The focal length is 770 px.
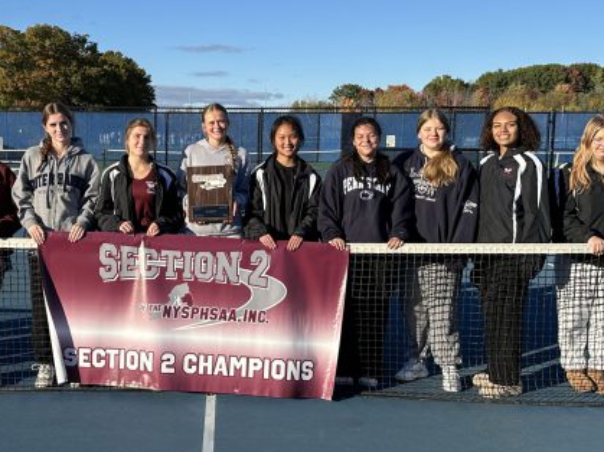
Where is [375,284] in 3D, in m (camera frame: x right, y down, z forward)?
(0.50, 0.41, 5.49)

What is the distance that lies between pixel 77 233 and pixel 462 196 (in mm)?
2617

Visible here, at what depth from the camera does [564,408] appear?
210 inches

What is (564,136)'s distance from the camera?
117ft

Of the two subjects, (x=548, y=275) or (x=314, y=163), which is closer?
(x=548, y=275)

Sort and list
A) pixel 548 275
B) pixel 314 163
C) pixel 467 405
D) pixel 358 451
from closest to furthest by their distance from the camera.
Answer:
pixel 358 451 < pixel 467 405 < pixel 548 275 < pixel 314 163

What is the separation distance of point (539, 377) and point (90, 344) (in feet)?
10.9

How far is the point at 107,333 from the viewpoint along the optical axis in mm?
5156

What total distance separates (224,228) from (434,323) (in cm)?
163

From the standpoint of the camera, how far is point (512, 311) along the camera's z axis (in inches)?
214

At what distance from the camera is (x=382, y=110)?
23.1 metres

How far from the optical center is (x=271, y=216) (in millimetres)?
5329

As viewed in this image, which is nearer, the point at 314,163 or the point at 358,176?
the point at 358,176

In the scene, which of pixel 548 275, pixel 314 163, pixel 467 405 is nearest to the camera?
pixel 467 405

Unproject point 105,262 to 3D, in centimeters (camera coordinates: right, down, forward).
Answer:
(-133, 25, 511)

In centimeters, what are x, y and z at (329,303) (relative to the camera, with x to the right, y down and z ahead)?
(17, 52, 523)

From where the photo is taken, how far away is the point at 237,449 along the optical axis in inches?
170

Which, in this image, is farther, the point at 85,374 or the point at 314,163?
the point at 314,163

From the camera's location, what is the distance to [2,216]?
202 inches

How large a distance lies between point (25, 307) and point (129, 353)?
3121mm

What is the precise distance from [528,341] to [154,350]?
3.58m

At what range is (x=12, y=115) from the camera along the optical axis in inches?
1187

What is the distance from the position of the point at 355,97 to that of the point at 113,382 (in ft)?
213
